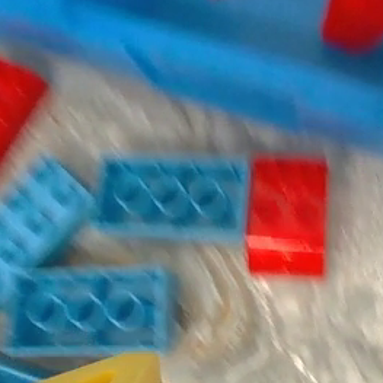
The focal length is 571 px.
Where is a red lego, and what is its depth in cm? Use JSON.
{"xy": [287, 214], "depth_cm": 22.7}
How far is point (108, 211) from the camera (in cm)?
23.7
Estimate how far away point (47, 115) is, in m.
0.278
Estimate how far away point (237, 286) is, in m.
0.241
